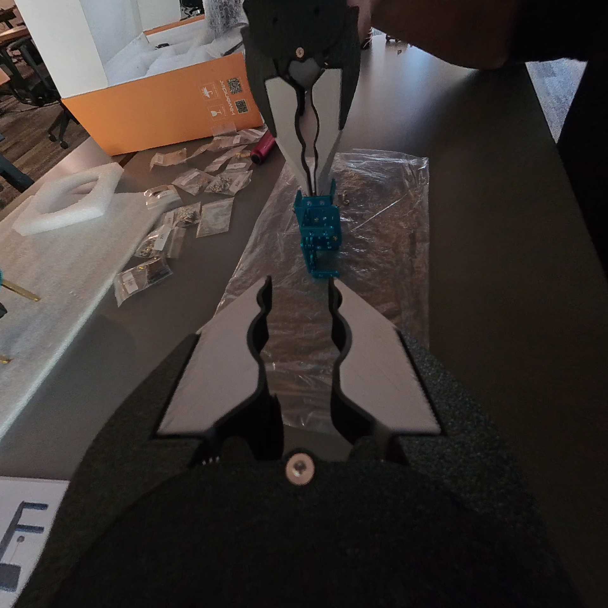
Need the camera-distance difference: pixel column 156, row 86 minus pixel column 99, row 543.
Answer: about 12.4 in
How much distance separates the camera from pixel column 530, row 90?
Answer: about 12.5 in
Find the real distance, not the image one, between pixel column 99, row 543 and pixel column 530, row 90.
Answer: about 20.4 in
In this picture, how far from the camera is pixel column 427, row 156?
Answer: about 11.3 in
